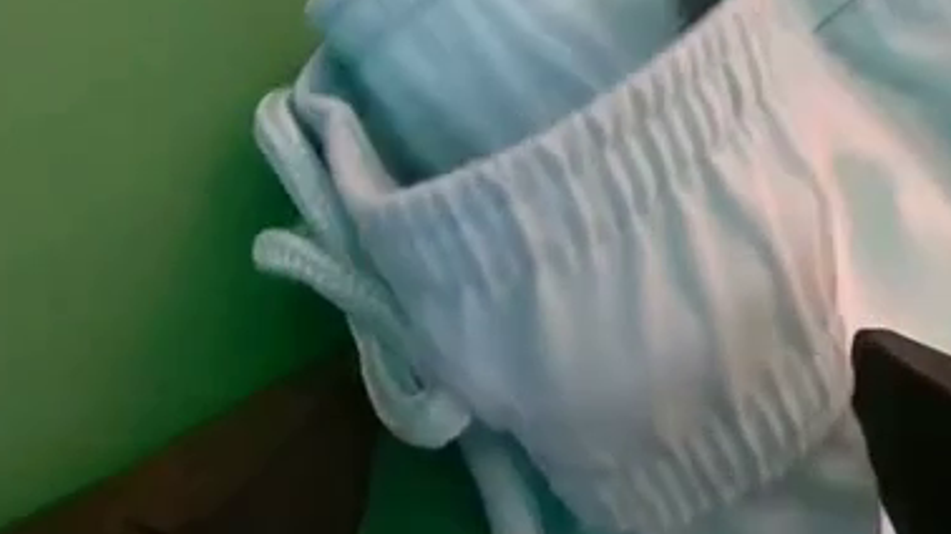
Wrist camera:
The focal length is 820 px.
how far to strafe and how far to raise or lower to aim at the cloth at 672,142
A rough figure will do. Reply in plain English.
The alignment correction needed for the cloth at 672,142 in the gripper's frame is 1 centimetre to the right and 3 centimetres up.
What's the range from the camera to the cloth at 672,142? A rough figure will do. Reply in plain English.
The image puts the cloth at 672,142 at a depth of 10 centimetres.
